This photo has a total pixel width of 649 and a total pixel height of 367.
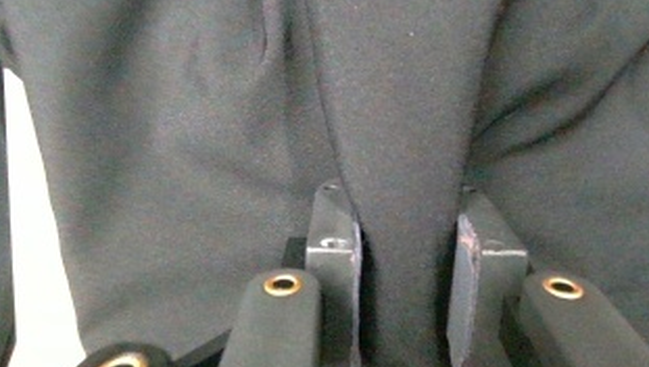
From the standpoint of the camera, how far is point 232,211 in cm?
11.2

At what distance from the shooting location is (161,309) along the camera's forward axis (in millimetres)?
109

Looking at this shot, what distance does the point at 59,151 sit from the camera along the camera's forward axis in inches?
4.50

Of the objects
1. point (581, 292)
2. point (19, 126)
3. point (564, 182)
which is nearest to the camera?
point (581, 292)

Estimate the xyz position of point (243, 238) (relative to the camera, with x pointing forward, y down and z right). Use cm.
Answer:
(11.0, 1.3, -1.9)

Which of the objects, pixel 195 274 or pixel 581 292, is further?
pixel 195 274

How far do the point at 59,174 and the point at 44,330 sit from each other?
0.201 ft

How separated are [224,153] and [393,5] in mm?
56

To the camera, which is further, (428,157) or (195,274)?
(195,274)

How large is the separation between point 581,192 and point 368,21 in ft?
0.22

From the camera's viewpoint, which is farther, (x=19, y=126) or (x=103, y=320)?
(x=19, y=126)

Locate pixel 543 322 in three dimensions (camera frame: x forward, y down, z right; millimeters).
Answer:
(61, 19, 30)

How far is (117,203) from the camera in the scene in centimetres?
12.0

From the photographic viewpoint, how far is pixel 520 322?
0.220 feet

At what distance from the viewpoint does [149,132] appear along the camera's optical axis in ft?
0.40

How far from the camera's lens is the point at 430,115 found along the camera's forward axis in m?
0.08

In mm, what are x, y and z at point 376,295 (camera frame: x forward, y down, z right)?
(83, 20, 10)

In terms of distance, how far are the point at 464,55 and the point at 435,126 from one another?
0.01 meters

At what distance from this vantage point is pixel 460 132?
8.1 cm

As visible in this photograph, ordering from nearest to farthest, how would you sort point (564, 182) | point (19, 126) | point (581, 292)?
point (581, 292) → point (564, 182) → point (19, 126)

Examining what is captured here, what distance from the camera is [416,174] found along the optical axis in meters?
0.08

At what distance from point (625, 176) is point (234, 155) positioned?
0.10 m

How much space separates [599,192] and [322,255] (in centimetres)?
7.5
